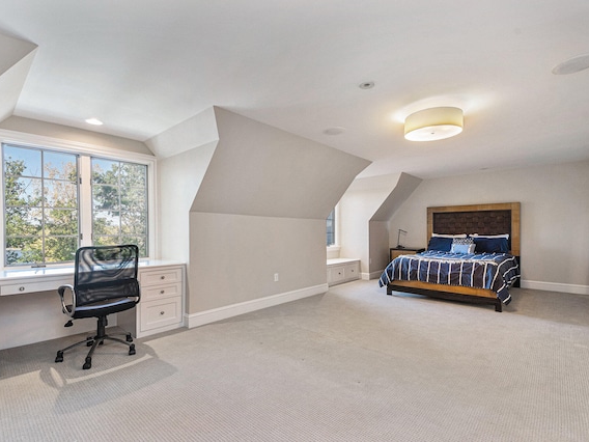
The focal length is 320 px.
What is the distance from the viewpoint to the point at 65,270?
305cm

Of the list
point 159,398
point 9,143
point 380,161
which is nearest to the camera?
point 159,398

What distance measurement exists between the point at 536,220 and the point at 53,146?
7408 millimetres

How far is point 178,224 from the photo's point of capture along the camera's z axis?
3.85 meters

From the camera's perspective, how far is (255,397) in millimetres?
2138

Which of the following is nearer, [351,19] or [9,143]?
[351,19]

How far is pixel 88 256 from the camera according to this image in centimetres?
272

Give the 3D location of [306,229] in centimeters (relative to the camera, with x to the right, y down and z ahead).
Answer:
(20, 15, 530)

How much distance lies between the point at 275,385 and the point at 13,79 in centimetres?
298

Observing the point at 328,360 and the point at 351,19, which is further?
the point at 328,360

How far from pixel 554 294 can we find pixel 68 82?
706 cm

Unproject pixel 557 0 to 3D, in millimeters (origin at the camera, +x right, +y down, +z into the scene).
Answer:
(1354, -1134, 1628)

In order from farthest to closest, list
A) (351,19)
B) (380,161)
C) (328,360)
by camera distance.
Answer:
(380,161)
(328,360)
(351,19)

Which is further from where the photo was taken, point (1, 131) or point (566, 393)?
point (1, 131)

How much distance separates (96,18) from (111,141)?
239 centimetres

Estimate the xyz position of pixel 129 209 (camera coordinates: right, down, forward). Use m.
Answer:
(-2.09, -0.15, 4.03)

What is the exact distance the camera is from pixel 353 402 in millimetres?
2077

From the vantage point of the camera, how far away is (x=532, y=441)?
1.66 m

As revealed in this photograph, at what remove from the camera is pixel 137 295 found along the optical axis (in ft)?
9.84

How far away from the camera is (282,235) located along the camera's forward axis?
4852mm

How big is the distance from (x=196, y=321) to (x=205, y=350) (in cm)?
77

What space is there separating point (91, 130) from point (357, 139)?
3170 millimetres

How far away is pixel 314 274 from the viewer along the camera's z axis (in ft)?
17.7
